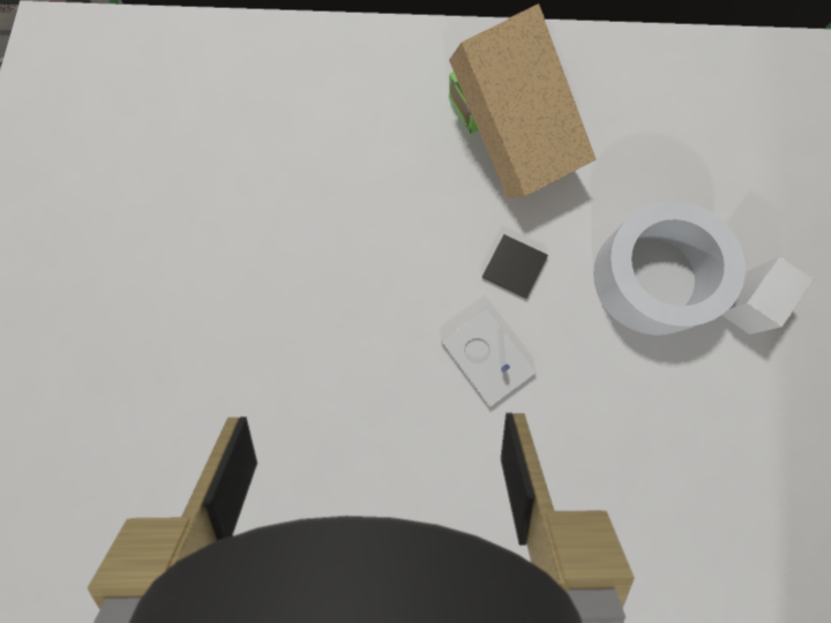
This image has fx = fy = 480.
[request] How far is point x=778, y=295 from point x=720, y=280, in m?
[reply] 0.048
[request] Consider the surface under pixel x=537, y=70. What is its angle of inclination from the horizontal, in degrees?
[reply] 25
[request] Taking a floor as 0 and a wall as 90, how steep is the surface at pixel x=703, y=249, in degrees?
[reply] 90
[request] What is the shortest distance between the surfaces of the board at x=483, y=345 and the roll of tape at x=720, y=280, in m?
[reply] 0.089
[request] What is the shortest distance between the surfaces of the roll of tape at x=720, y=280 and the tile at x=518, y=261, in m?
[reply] 0.044
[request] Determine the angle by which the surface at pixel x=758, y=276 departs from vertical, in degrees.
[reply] 1
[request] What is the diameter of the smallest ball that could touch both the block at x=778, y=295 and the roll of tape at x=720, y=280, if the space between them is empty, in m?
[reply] 0.010
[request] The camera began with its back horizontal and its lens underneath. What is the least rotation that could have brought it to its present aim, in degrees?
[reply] 12
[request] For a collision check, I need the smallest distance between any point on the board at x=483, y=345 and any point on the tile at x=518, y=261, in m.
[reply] 0.026
